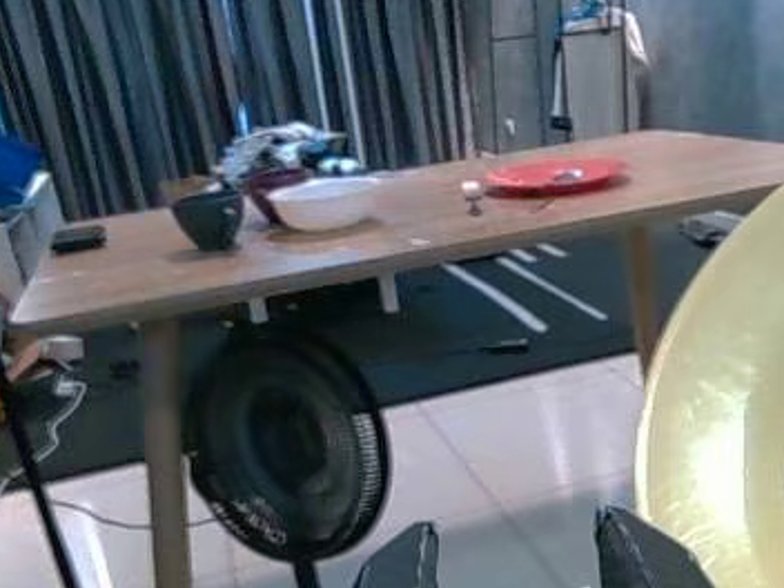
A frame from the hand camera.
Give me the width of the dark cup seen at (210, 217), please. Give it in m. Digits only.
0.076
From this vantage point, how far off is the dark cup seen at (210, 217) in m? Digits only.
1.080
